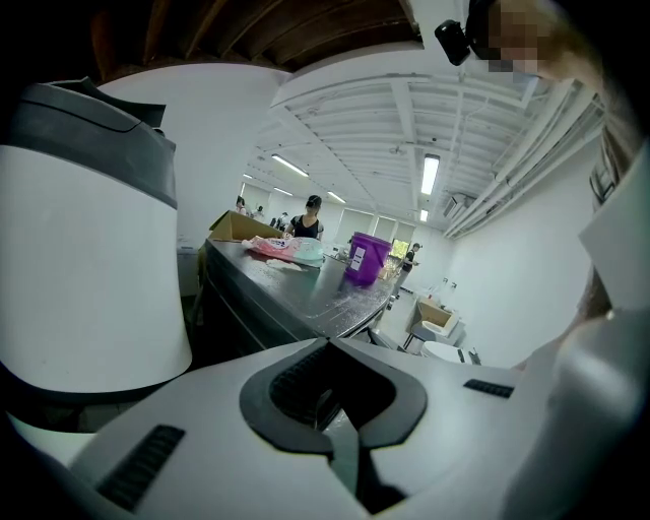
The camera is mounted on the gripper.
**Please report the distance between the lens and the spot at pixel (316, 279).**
0.406 meters

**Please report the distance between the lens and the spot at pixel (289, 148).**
2.841 meters

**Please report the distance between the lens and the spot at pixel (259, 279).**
0.293 meters

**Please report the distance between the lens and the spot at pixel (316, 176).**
3.932 meters

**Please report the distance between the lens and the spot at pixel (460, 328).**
1.655 meters

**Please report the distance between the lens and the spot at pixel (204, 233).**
1.132 meters

